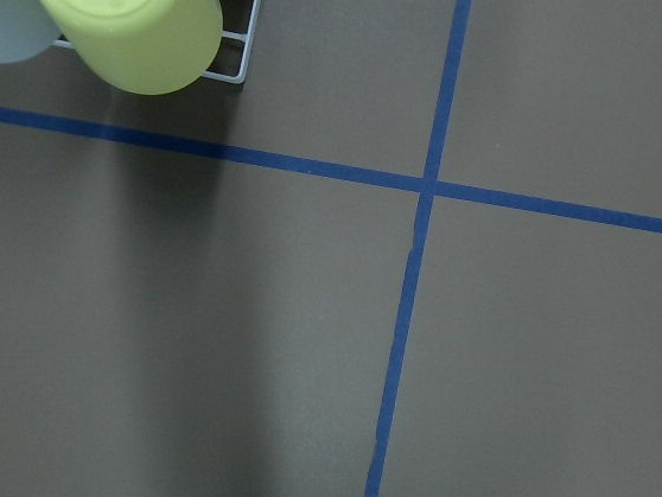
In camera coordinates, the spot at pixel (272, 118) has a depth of 36.6 cm.
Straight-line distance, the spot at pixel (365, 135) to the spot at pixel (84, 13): 20.0 cm.
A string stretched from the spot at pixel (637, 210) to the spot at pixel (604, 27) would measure 12.7 cm.
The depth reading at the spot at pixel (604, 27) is 36.0 cm.
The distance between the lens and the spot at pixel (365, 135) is 36.8 cm.
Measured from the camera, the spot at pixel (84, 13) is 20.5 cm away.
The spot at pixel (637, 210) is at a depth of 37.6 cm.
